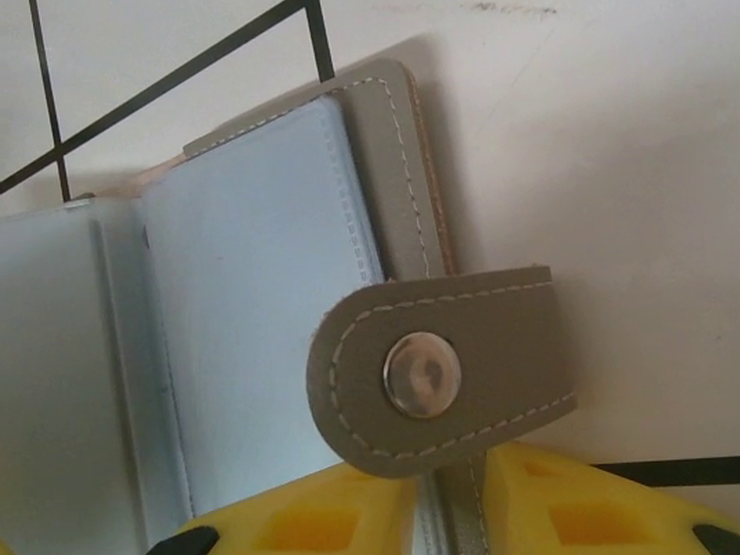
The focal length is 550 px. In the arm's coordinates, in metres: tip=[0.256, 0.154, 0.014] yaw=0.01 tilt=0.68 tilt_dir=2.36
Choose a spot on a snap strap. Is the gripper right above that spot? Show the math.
Snap strap: at (442, 369)
Spot straight below the gripper: (455, 470)
Gap right in the picture ≈ 0.015 m, ignoring height (the point only appears left of the landing spot because of the viewpoint)
Gap up in the picture ≈ 0.023 m
Picture right, in the arm's axes = (cos(yaw), sin(yaw)) = (cos(0.01), sin(0.01)) = (1.000, 0.010)
Picture up, in the arm's axes = (-sin(yaw), cos(yaw)) = (-0.010, 1.000)
Move = gap right × picture right + gap up × picture up = 0.015 × (1.000, 0.010) + 0.023 × (-0.010, 1.000) = (0.015, 0.023) m
New position = tip + move = (0.256, 0.154) + (0.015, 0.023) = (0.271, 0.177) m
Distance to move = √(0.015² + 0.023²) = 0.027 m
Lined up (within 0.02 m)? 0.027 ≥ 0.02, so no
